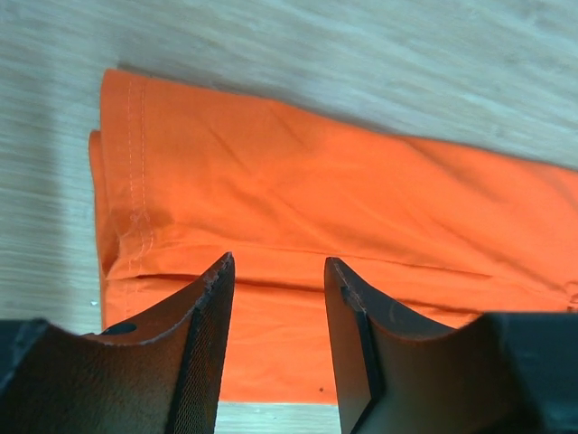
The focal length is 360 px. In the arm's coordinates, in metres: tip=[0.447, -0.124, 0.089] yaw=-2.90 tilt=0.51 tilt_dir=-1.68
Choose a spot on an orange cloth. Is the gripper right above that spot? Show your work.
Orange cloth: pixel (462, 231)
Going straight down, the gripper lands at: (260, 203)
Gap right in the picture ≈ 0.148 m
Gap up in the picture ≈ -0.032 m
Picture right, in the arm's axes = (cos(yaw), sin(yaw)) = (cos(-2.90), sin(-2.90)) = (-0.971, -0.239)
Picture up, in the arm's axes = (-sin(yaw), cos(yaw)) = (0.239, -0.971)
Move = gap right × picture right + gap up × picture up = 0.148 × (-0.971, -0.239) + (-0.032) × (0.239, -0.971) = (-0.151, -0.004) m
New position = tip + move = (0.447, -0.124) + (-0.151, -0.004) = (0.296, -0.128) m
Length of the move = √((-0.151)² + (-0.004)²) = 0.151 m
Lined up (within 0.02 m)? 0.151 ≥ 0.02, so no
